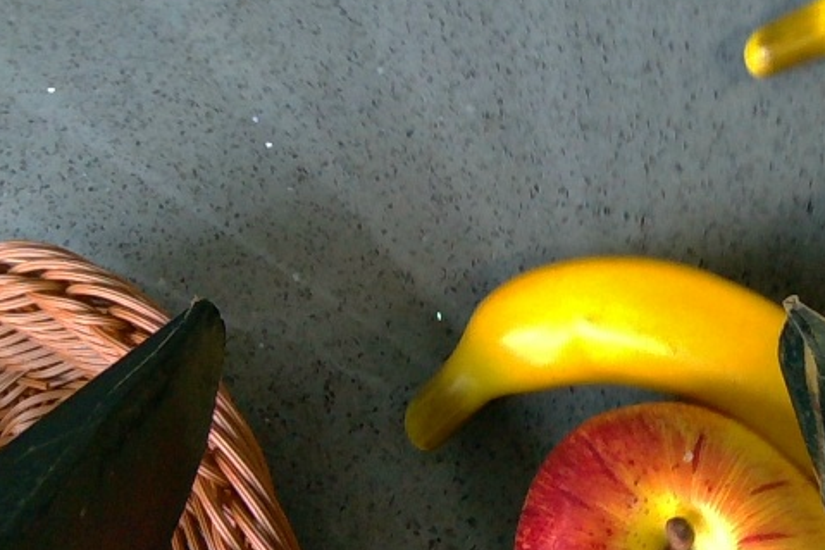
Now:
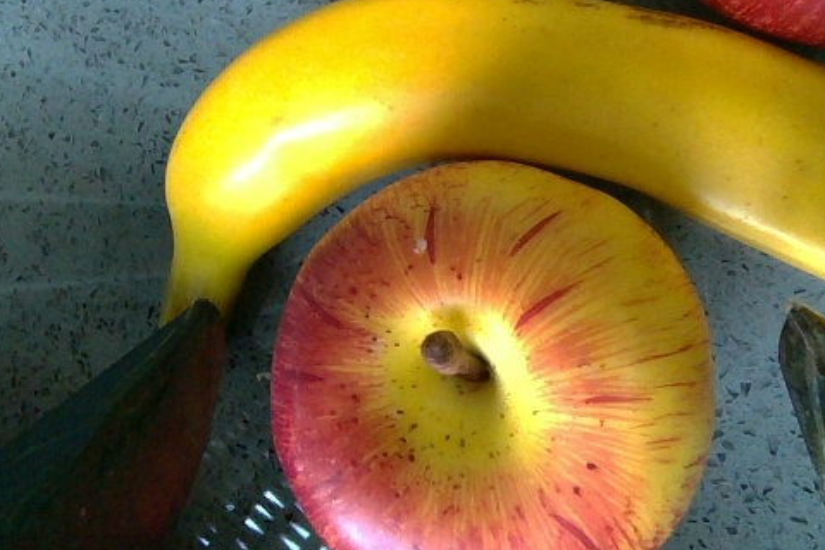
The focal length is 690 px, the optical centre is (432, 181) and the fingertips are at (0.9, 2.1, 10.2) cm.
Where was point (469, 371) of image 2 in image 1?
out of view
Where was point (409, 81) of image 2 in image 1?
[695, 340]
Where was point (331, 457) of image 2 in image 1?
out of view
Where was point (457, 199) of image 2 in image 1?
[720, 438]
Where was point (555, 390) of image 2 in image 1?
out of view
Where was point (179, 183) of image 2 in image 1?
[490, 319]
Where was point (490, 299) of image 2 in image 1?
[726, 514]
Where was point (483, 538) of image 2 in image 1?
out of view
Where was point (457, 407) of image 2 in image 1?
out of view
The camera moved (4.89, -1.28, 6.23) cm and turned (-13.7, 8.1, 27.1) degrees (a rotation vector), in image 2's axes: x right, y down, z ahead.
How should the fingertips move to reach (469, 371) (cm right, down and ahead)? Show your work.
Same point in image 1: out of view, so can't triangulate
Estimated depth ≈ 10.0 cm
Right of the camera = (x - centre x) × depth / focal length = (469 - 432) × 10.0 / 690 = 0.5 cm
Down from the camera = (y - centre y) × depth / focal length = (371 - 181) × 10.0 / 690 = 2.8 cm
Offset = (right, down, depth) - fingertips = (0.5, 2.8, 10.0) - (0.9, 2.1, 10.2) = (-0.4, 0.7, -0.2) cm
If I closed now, would that point be between the fingertips? yes
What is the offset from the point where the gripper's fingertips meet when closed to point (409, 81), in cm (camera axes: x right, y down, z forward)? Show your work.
Same point in image 1: (695, 340)
Lens distortion: small
Without the rotation = (695, 340) rotated by (13.7, -8.1, -27.1) degrees = (593, 67)
Disparity in x = 593 - 409 = 184 px
Pixels from centre = 593 - 432 = 161 px
Depth = (focal length × move right - pixels from centre × move ahead) / disparity = (690 × 4.89 - 161 × 6.23) / 184 = (3374.1 - 1003.03) / 184 = 2371.07 / 184 = 12.9 cm
Right of the camera = (x - centre x) × depth / focal length = (409 - 432) × 12.9 / 690 = -0.4 cm
Down from the camera = (y - centre y) × depth / focal length = (81 - 181) × 12.9 / 690 = -1.9 cm
Offset = (right, down, depth) - fingertips = (-0.4, -1.9, 12.9) - (0.9, 2.1, 10.2) = (-1.3, -4.0, 2.7) cm
If I closed now, would that point be between the fingertips? no
